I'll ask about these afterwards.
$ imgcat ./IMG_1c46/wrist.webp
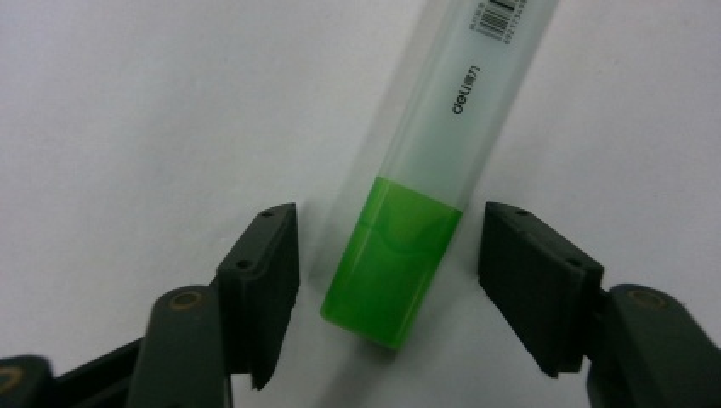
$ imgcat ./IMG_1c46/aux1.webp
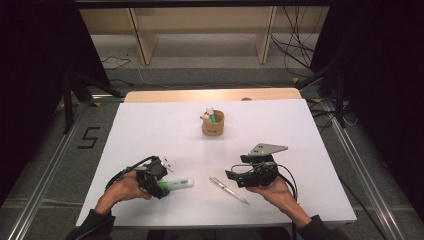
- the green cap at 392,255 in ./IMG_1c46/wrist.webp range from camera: 96 millimetres
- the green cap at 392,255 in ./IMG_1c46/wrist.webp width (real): 24 millimetres
